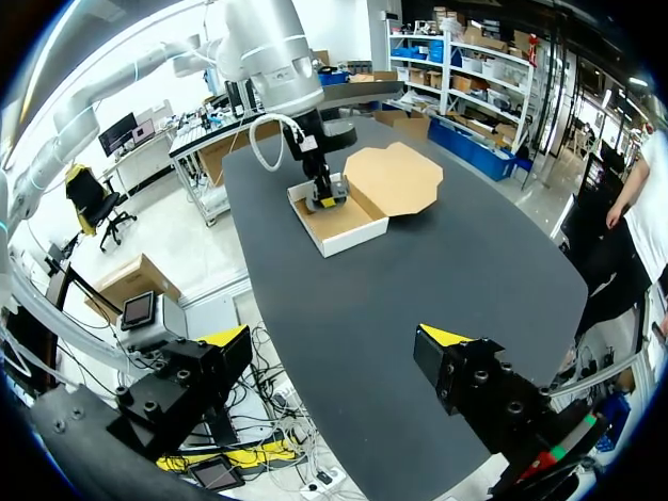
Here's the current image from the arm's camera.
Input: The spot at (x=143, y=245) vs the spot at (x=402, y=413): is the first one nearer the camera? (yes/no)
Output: no
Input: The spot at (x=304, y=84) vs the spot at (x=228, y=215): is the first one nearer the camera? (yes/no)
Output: yes
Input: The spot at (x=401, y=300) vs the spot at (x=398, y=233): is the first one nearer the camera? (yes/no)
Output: yes
